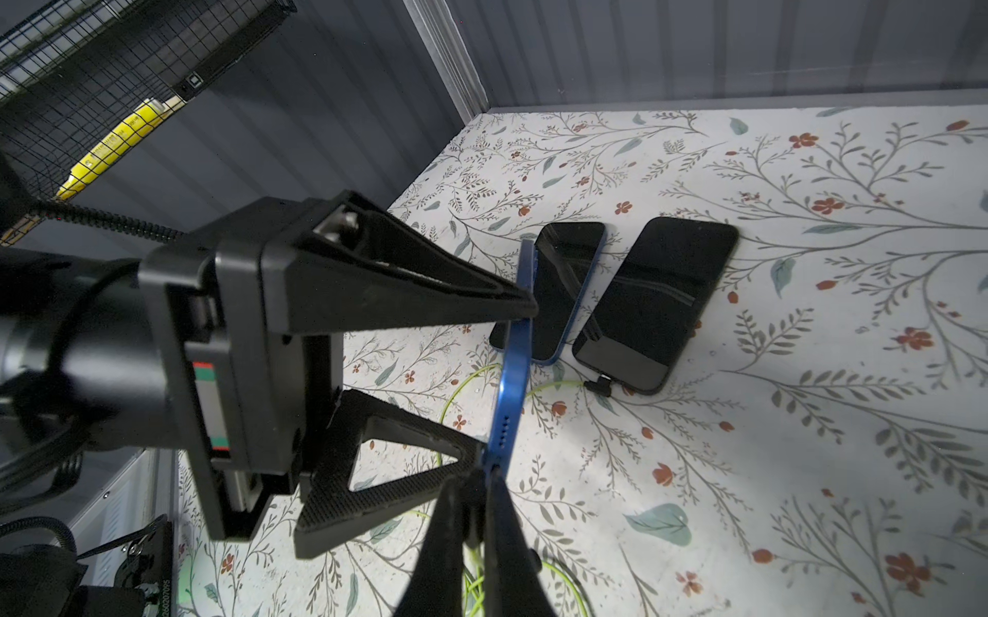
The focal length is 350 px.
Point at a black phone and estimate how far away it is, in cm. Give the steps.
Pixel: (629, 343)
Endpoints: (610, 378), (697, 220)
Size in the image = sqrt((697 - 610)^2 + (378 - 220)^2) = 180 px
Physical size: about 14.7 cm
Distance = focal length * physical size / size in the image = 350 * 14.7 / 180 = 28.6 cm
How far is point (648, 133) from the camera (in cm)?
39.0
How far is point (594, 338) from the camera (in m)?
0.28
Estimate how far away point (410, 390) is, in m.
0.34
